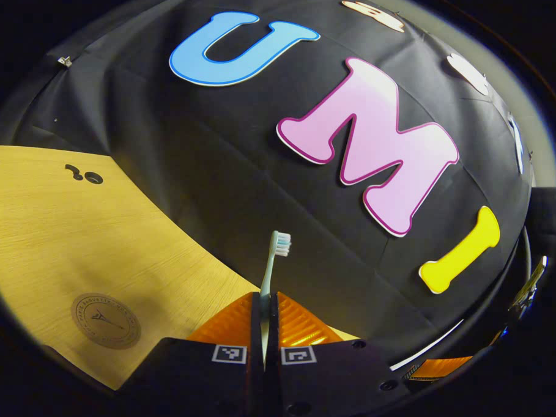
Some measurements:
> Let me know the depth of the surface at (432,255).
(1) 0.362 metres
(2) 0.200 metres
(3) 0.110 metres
1
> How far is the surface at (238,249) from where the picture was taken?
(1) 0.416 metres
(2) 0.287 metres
1
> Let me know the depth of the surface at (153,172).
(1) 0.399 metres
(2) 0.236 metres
1
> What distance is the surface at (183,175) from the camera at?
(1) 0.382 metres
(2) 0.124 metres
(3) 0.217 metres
1
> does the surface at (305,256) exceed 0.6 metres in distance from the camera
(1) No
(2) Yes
1
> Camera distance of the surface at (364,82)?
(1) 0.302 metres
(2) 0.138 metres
1
